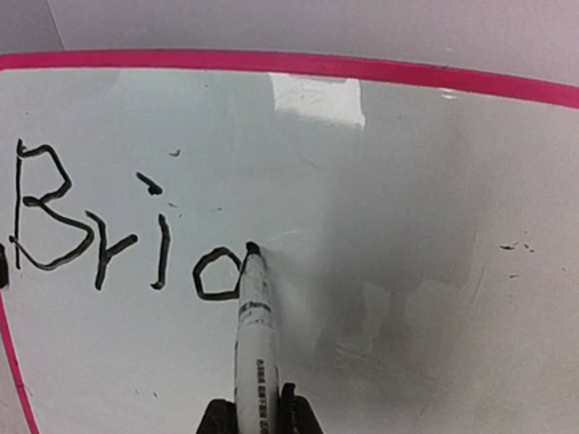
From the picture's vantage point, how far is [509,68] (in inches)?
18.26

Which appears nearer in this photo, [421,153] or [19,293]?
[421,153]

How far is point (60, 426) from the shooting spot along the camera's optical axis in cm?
19.7

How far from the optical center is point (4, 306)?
17.6cm

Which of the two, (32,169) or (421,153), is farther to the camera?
(32,169)

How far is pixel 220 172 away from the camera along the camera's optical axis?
0.130 metres

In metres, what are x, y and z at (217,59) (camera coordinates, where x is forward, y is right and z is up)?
(0.120, -0.020, 0.043)

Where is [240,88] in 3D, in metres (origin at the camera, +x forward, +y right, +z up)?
(0.120, -0.013, 0.035)

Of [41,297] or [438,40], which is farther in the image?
[438,40]

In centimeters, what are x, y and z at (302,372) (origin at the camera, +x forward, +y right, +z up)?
(14.6, 0.5, -5.1)

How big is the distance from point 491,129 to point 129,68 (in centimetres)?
10.3

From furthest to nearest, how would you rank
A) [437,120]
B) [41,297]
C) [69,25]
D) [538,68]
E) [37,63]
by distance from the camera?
[69,25]
[538,68]
[41,297]
[37,63]
[437,120]

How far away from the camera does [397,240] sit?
12.4 cm

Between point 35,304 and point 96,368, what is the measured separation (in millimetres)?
37

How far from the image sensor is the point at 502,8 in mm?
416

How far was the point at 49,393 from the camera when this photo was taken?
0.620 ft

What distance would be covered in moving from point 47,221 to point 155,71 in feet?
0.240

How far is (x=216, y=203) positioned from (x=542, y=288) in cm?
9.9

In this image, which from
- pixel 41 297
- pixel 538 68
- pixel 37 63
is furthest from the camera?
pixel 538 68

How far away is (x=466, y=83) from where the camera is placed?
0.348 ft

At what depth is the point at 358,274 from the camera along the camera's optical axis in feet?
0.427

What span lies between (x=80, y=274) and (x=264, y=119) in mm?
92

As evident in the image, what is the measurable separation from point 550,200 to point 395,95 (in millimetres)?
51
